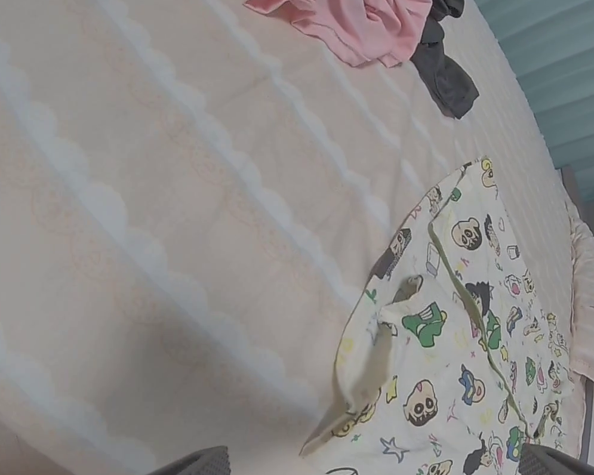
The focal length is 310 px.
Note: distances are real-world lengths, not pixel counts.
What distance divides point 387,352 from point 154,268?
157 mm

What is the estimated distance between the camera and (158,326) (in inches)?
5.56

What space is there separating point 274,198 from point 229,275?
58mm

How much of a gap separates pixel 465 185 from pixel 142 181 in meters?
0.35

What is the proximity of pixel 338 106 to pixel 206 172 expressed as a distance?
138 millimetres

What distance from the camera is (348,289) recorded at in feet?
0.69

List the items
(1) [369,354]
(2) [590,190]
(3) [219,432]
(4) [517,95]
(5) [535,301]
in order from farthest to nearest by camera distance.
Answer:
(2) [590,190] > (4) [517,95] > (5) [535,301] > (1) [369,354] > (3) [219,432]

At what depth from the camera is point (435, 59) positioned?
39.2 cm

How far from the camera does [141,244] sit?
0.15 m

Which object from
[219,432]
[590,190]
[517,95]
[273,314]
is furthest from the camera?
[590,190]

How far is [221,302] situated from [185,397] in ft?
0.17

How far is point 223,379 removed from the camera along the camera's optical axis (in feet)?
0.49

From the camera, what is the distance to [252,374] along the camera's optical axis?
157 mm

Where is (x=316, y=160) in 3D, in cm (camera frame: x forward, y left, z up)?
(22.8, -1.3, 5.6)

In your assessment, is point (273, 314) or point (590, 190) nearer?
point (273, 314)

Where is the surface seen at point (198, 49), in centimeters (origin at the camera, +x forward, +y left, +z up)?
(19.7, 6.9, 12.4)

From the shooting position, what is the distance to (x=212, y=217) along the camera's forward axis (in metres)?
0.17

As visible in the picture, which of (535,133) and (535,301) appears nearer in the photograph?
(535,301)

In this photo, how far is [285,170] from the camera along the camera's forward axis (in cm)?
21.0

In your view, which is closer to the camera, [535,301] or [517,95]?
[535,301]

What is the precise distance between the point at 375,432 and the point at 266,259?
0.14m

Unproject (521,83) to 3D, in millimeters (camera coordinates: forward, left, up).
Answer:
(1157, -979, 780)

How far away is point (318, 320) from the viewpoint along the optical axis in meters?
0.19
